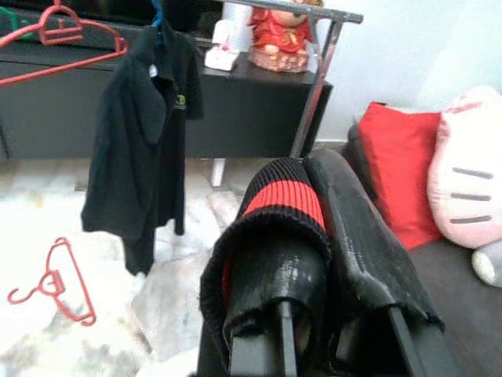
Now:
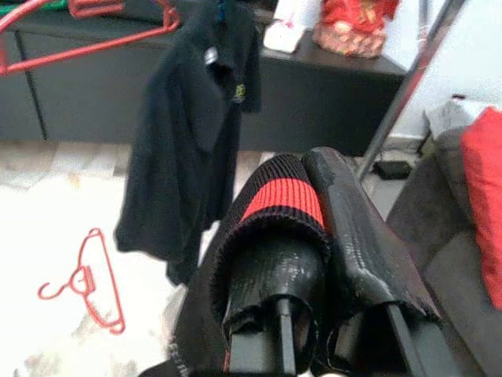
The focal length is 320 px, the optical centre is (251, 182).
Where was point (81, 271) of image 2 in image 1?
[50, 275]
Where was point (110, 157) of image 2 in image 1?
[71, 175]
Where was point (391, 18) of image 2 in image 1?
[310, 40]
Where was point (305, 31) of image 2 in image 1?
[240, 53]
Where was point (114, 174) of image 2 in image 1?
[76, 189]
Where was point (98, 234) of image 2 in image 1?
[64, 242]
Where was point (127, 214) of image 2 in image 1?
[93, 198]
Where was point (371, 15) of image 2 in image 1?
[294, 38]
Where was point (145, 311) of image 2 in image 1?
[113, 303]
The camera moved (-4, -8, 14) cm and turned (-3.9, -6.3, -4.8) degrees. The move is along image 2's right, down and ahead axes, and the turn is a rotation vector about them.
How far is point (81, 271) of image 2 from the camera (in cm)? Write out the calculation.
Match in image 1: (50, 275)
Lens distortion: small
With the camera's turn undone = (50, 275) rotated by (3.9, 6.3, 4.8) degrees = (93, 233)
Parallax in y = 233 - 271 = -38 px
Pixels from centre = 233 - 182 = 51 px
Depth = (focal length · move down - pixels from centre · move ahead) / parallax = (320 · (-8) - 51 · 14) / (-38) = (-2560 - 714) / (-38) = -3274 / (-38) = 86.2 cm
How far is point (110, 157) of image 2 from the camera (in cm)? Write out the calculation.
Match in image 1: (71, 175)
Lens distortion: small
With the camera's turn undone = (71, 175) rotated by (3.9, 6.3, 4.8) degrees = (116, 141)
Parallax in y = 141 - 157 = -16 px
Pixels from centre = 141 - 182 = -41 px
Depth = (focal length · move down - pixels from centre · move ahead) / parallax = (320 · (-8) - (-41) · 14) / (-16) = (-2560 - (-574)) / (-16) = -1986 / (-16) = 124.1 cm
